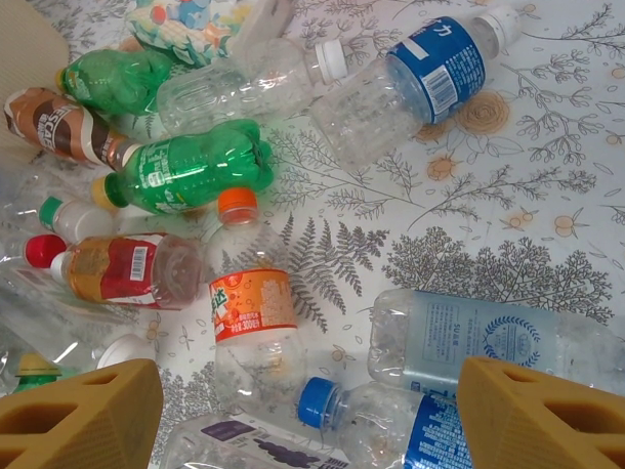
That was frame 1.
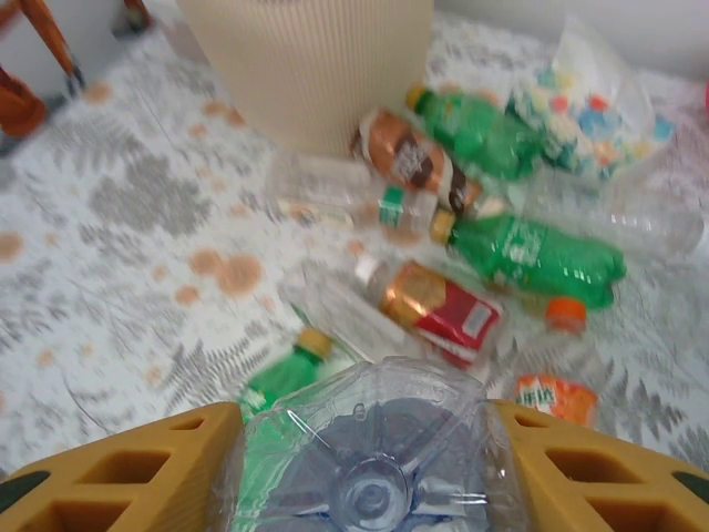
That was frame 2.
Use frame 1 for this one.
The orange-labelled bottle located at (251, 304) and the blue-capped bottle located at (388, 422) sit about 4 inches from each other.
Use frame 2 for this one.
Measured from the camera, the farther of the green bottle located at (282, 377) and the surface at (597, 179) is the surface at (597, 179).
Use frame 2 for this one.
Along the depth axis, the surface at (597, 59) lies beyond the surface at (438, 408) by 13 inches.
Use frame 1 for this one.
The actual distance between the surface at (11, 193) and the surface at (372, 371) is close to 15 inches.
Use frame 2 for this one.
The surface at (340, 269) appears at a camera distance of 17 inches.
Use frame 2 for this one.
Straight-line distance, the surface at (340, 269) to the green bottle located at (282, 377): 5 inches.
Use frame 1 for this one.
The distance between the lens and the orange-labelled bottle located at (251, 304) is 10 inches.
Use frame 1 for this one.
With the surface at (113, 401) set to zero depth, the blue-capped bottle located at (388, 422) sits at 6 inches.
